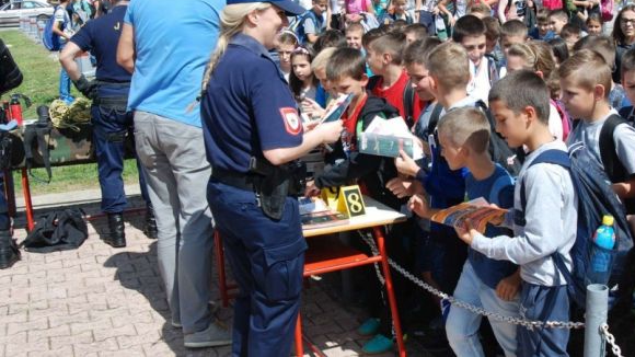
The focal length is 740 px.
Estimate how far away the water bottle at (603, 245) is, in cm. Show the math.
Endpoints: (608, 214), (598, 284)
Physical size ≈ 28.6 cm
Apparent size = √((608 − 598)² + (284 − 214)²) = 71 px
Depth = focal length × physical size / apparent size = 740 × 28.6 / 71 = 298.1 cm
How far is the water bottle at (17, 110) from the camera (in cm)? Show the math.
Endpoints: (15, 93), (18, 126)
Physical size ≈ 29.2 cm
Apparent size = √((18 − 15)² + (126 − 93)²) = 33 px
Depth = focal length × physical size / apparent size = 740 × 29.2 / 33 = 654.8 cm
